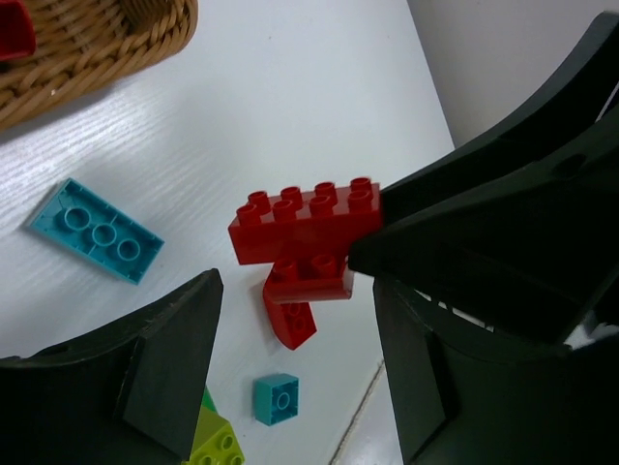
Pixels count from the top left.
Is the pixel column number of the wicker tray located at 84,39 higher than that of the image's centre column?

no

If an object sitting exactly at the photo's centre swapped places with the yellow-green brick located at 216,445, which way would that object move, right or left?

left

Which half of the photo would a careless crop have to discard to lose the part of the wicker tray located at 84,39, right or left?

left

